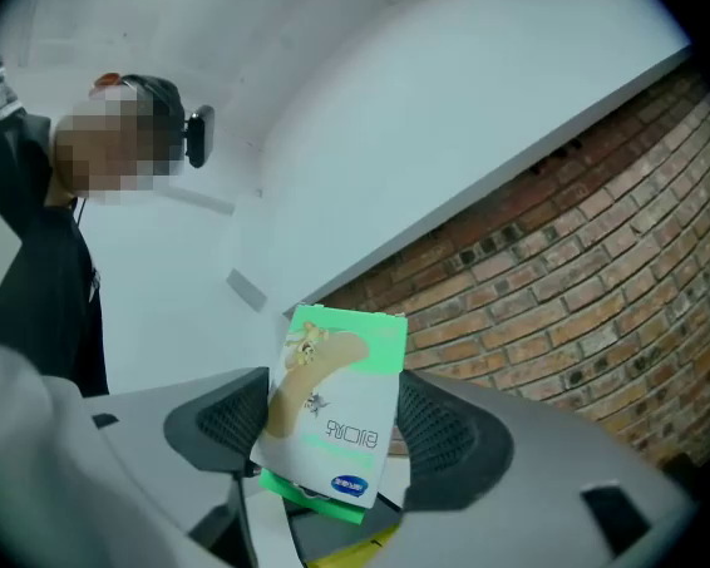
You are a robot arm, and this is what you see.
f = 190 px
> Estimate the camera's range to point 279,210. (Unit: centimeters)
It's roughly 101.9 centimeters from the lens.
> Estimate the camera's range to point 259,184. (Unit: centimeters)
It's roughly 130.2 centimeters from the lens.
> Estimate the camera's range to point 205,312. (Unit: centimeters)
It's roughly 71.7 centimeters from the lens.
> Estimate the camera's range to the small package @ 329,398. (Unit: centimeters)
It's roughly 9.1 centimeters from the lens.
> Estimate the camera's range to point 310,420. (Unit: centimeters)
It's roughly 8.6 centimeters from the lens.
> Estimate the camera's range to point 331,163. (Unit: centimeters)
It's roughly 76.1 centimeters from the lens.
